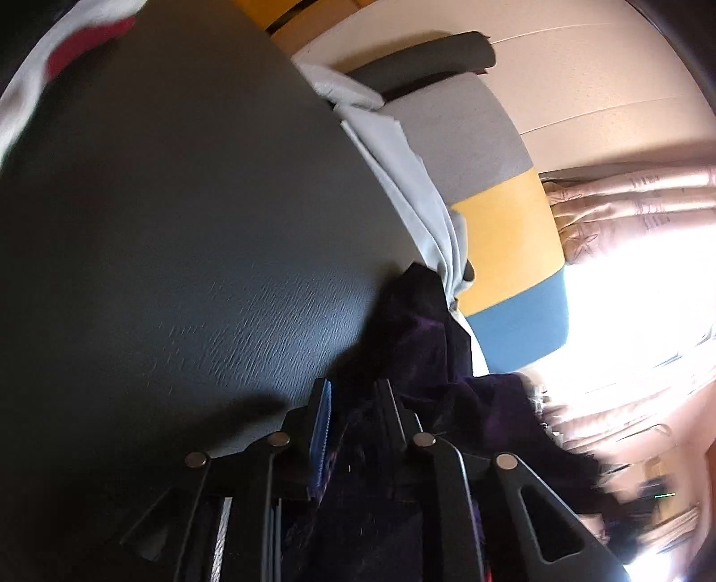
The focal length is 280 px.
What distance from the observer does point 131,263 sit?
0.078m

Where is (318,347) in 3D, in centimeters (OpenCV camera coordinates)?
(-1.9, 2.0, 15.2)

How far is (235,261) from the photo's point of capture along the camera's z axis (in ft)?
0.396

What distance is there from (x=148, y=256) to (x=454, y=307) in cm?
85.4

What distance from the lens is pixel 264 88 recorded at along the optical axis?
17.8cm

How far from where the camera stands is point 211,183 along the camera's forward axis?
0.118 meters

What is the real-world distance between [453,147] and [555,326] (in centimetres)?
80.3

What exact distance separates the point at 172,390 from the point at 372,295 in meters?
0.166

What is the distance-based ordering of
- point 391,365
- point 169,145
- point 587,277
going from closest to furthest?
point 169,145, point 391,365, point 587,277

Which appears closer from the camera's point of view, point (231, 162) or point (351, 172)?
point (231, 162)

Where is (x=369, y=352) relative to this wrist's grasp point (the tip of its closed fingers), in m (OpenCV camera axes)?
(0.012, -0.006, 0.059)

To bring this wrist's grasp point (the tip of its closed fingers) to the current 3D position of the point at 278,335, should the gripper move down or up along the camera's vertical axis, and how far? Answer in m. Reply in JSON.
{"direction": "up", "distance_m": 0.022}

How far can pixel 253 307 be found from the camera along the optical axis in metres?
0.123

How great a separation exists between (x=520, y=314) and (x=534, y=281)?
14.0 cm

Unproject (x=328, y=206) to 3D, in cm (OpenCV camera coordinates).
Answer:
(-1.9, -8.2, 20.5)

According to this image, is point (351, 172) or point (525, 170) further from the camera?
point (525, 170)

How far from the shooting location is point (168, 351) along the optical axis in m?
0.084

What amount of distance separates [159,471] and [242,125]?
19.9 centimetres

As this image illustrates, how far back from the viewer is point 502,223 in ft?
2.543

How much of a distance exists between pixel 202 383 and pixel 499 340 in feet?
3.577

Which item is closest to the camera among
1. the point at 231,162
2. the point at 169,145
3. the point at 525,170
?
the point at 169,145

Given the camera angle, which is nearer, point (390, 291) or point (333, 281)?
point (333, 281)

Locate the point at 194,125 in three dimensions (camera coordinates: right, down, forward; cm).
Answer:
(-9.2, -10.7, 11.3)

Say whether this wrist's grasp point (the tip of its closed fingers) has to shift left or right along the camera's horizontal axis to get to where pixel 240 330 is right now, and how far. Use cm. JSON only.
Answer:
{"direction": "left", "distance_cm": 4.9}

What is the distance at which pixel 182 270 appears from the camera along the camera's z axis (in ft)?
0.317

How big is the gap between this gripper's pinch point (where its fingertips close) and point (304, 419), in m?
0.042

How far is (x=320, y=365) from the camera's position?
14.9 centimetres
